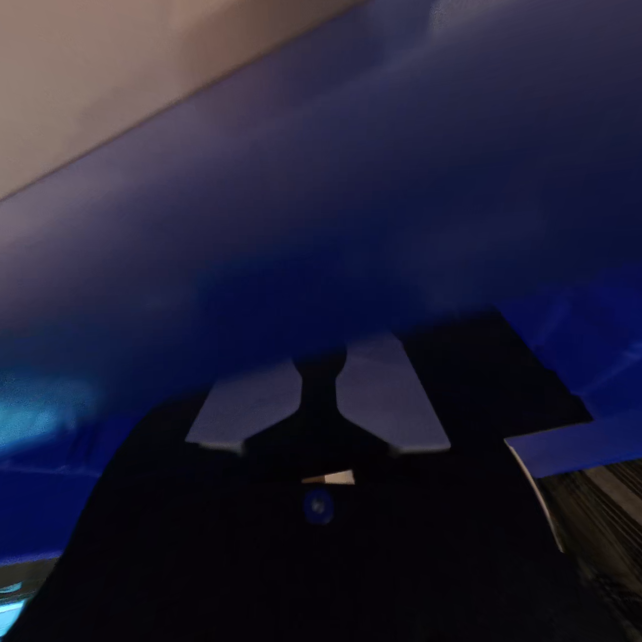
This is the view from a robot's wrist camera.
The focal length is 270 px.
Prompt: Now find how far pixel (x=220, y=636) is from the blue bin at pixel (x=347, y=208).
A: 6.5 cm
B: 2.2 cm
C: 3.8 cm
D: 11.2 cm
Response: A: 6.5 cm

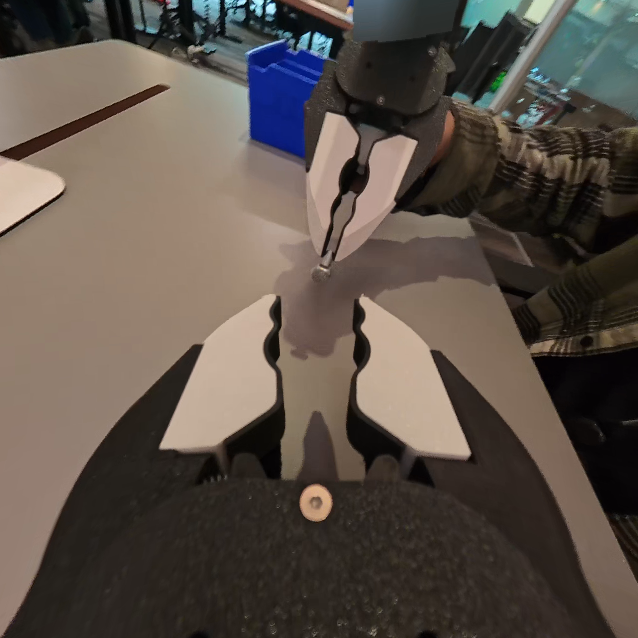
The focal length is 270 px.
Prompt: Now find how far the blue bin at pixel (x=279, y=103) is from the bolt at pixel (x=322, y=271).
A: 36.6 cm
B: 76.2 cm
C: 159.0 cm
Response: A: 36.6 cm

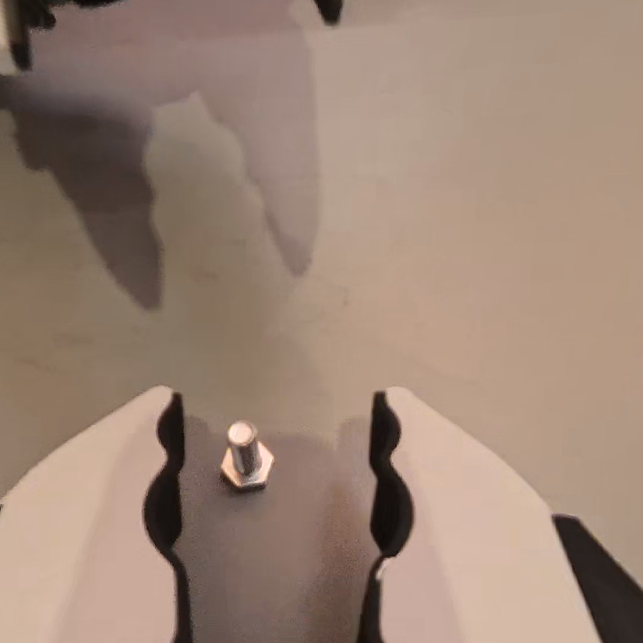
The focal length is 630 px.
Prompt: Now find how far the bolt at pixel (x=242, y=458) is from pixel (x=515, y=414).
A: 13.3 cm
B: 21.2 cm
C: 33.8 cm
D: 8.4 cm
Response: D: 8.4 cm

